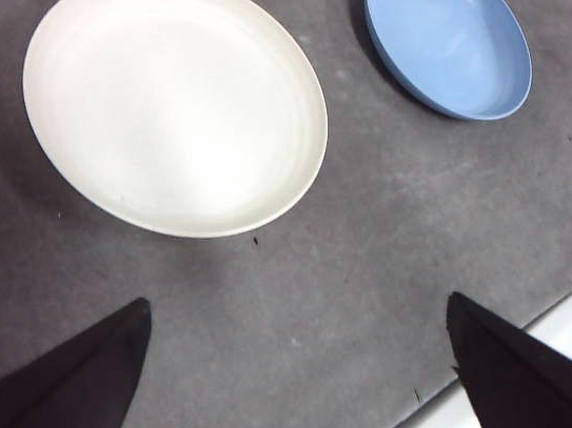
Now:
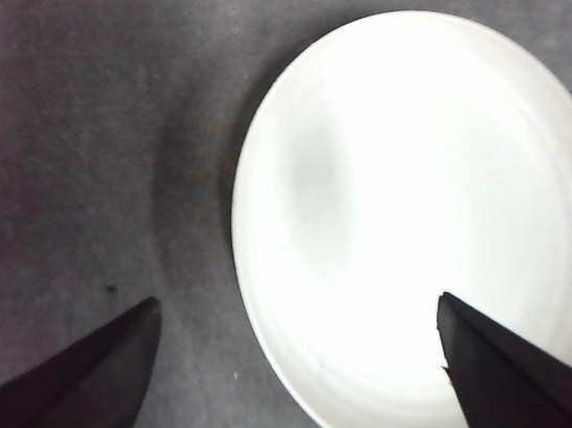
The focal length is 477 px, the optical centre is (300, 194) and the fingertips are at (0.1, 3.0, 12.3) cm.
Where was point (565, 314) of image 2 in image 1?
[300, 150]
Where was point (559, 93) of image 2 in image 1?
[267, 17]
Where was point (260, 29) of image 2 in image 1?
[37, 2]
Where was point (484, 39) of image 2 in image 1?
out of view
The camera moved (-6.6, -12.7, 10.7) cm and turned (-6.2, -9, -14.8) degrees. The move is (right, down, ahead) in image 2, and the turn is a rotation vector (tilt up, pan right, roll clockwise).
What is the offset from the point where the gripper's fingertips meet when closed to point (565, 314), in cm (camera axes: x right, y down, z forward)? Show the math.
Same point in image 1: (300, 150)
Lens distortion: small
Without the rotation = (300, 150) rotated by (6.2, 9, 14.8) degrees = (394, 108)
Shift in y = 108 - 314 = -206 px
Pixels from centre = 108 - 194 = -86 px
Depth = (focal length * move down - pixels from centre * move ahead) / shift = (477 * (-12.7) - (-86) * 10.7) / (-206) = (-6057.9 - (-920.2)) / (-206) = -5137.7 / (-206) = 24.9 cm
Right of the camera ~ 13.6 cm
Down from the camera ~ 6.3 cm
Offset = (right, down, depth) - fingertips = (13.6, 6.3, 24.9) - (0.1, 3.0, 12.3) = (13.5, 3.3, 12.6) cm
Between the fingers? no
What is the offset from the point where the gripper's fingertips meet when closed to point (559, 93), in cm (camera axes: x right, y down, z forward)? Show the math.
Same point in image 1: (267, 17)
Lens distortion: small
Without the rotation = (267, 17) rotated by (6.2, 9, 14.8) degrees = (398, -39)
Shift in x = 398 - 559 = -161 px
Pixels from centre = 398 - 300 = 98 px
Depth = (focal length * move right - pixels from centre * move ahead) / shift = (477 * (-6.6) - 98 * 10.7) / (-161) = (-3148.2 - 1048.6) / (-161) = -4196.8 / (-161) = 26.1 cm
Right of the camera ~ 14.0 cm
Down from the camera ~ -5.5 cm
Offset = (right, down, depth) - fingertips = (14.0, -5.5, 26.1) - (0.1, 3.0, 12.3) = (13.9, -8.5, 13.8) cm
Between the fingers? no
